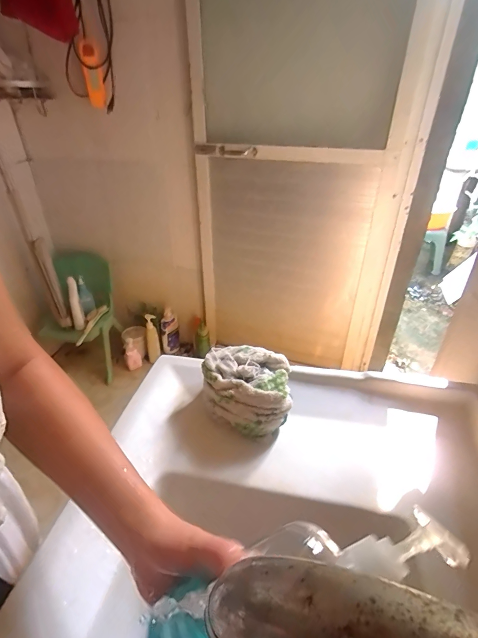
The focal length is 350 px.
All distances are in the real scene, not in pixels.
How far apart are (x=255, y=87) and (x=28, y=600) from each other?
1.503 metres

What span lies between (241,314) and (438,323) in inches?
49.04

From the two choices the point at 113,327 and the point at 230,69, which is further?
the point at 113,327

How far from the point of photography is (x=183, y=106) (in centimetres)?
124.7

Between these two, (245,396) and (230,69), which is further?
(230,69)

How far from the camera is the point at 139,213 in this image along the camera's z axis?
5.112ft

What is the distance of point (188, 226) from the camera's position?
147.0cm

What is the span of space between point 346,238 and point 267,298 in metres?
0.434

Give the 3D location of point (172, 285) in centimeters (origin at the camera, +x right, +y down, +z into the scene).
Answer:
(-31.3, -15.6, 164.9)

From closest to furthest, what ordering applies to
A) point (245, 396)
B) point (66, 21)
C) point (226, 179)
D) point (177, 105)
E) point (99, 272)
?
point (245, 396), point (66, 21), point (177, 105), point (226, 179), point (99, 272)

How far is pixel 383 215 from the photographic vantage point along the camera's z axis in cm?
120.0

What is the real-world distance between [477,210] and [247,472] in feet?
7.935

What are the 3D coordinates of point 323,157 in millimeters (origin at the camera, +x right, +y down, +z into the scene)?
(283, -543, 1185)

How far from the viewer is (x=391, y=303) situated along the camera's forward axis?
4.710 feet

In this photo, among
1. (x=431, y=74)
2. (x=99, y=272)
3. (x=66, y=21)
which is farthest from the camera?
(x=99, y=272)

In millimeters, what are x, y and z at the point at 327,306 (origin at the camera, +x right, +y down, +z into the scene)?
(372, -54, 1485)

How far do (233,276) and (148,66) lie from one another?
842 millimetres

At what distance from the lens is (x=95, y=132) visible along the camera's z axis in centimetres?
143.6

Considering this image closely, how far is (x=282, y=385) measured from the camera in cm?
43.8

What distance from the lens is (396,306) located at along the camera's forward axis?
143.4 centimetres

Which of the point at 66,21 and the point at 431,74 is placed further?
the point at 431,74

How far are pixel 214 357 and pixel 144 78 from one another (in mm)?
1253

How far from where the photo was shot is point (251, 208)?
1404 mm
